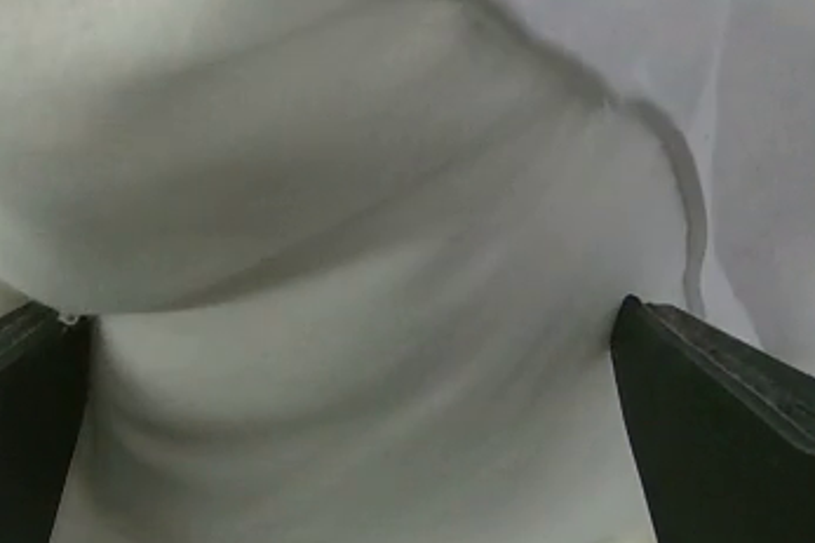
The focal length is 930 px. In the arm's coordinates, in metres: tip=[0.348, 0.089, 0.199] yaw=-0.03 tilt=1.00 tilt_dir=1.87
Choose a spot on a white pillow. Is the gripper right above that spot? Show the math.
White pillow: at (193, 55)
Going straight down, the gripper lands at: (334, 308)
Offset right in the image ≈ 0.006 m (as if seen from straight overhead; perspective puts the point's pixel left of the landing spot)
Offset up in the image ≈ 0.032 m
Image right, in the arm's axes = (cos(yaw), sin(yaw)) = (cos(-0.03), sin(-0.03)) = (1.000, -0.030)
Image up, in the arm's axes = (-sin(yaw), cos(yaw)) = (0.030, 1.000)
Move = offset right · image right + offset up · image up = 0.006 · (1.000, -0.030) + 0.032 · (0.030, 1.000) = (0.007, 0.032) m
Goal = tip + move = (0.348, 0.089) + (0.007, 0.032) = (0.355, 0.121) m
Distance to move = √(0.007² + 0.032²) = 0.033 m
Lined up (within 0.02 m)? 0.033 ≥ 0.02, so no
